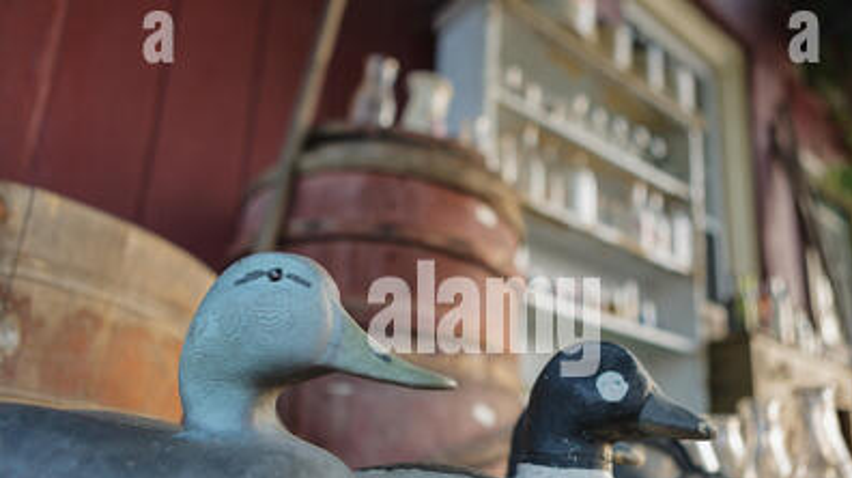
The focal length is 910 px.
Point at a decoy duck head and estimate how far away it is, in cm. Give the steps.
Pixel: (276, 341)
Opposite edges: (183, 349), (450, 380)
Size in pixels = sqrt((450 - 183)^2 + (380 - 349)^2) = 269 px
Physical size ≈ 16.3 cm
Distance = focal length * physical size / size in pixels = 910 * 16.3 / 269 = 55.1 cm
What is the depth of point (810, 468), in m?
0.911
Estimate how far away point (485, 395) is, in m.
1.090
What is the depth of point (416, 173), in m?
1.145
